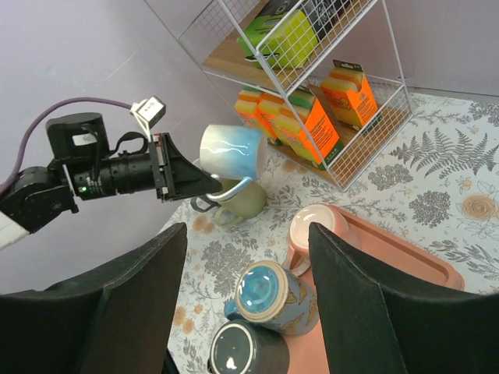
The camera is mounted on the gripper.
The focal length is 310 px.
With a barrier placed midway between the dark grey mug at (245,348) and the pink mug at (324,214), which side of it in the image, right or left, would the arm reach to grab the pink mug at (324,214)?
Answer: right
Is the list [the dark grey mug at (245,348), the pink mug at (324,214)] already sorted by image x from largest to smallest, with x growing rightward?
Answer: no
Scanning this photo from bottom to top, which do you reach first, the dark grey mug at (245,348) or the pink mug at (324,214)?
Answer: the dark grey mug
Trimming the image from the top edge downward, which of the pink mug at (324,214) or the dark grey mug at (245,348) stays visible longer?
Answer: the dark grey mug
